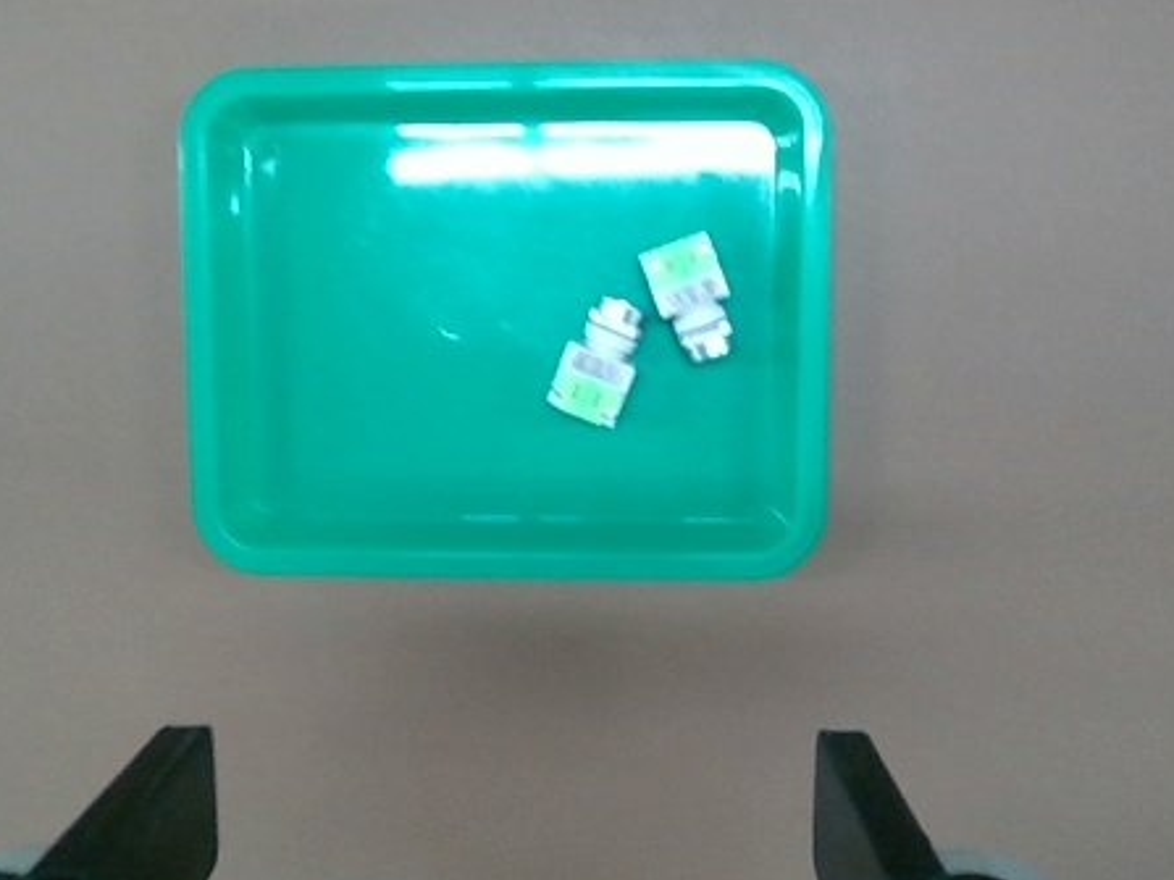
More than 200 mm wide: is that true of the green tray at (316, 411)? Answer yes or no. yes
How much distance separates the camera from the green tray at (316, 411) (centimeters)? 56.1 cm
